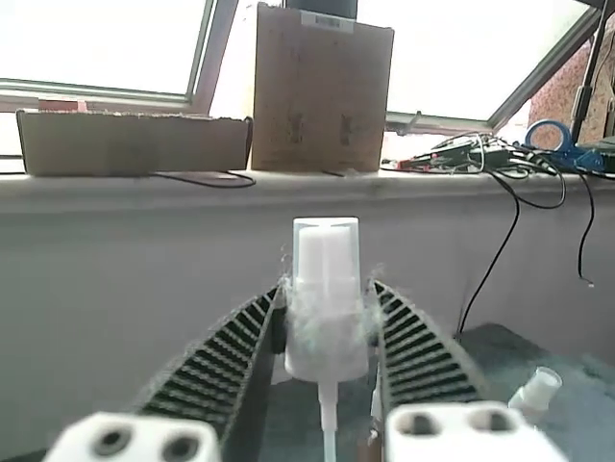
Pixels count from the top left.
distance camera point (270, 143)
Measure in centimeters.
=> 52.5 centimeters
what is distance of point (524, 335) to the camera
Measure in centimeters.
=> 79.0 centimeters
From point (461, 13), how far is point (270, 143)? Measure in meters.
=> 0.706 meters
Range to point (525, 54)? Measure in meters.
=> 1.114 meters
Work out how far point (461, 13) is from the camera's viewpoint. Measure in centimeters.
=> 97.5 centimeters
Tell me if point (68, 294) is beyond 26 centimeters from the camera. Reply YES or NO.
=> YES
